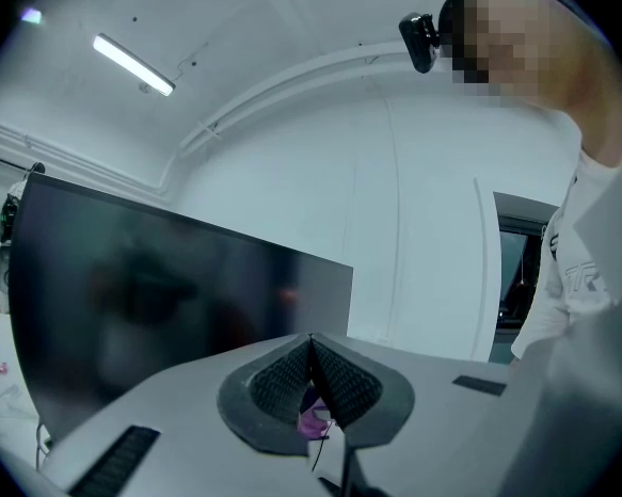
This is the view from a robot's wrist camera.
The Euclidean distance from the surface at <355, 149> to the surface at <207, 134> measures 2.2 m.
Checking the surface at <329, 124> against the surface at <355, 149>, the one with less depth is the surface at <355, 149>.
From the viewpoint of this photo, the surface at <264, 261> is 0.2 m away.
The surface at <277, 179> and the surface at <264, 261> are 1.4 m apart.
Taking depth into account, the surface at <276, 213> and the surface at <329, 124> are 1.0 m apart.
The surface at <207, 134> and the surface at <277, 179> differ in depth, and the closer of them is the surface at <277, 179>.
From where the picture was taken, the surface at <273, 240> is about 1.3 m away.
The distance between the camera and the surface at <276, 213> comes out to 1.3 m.
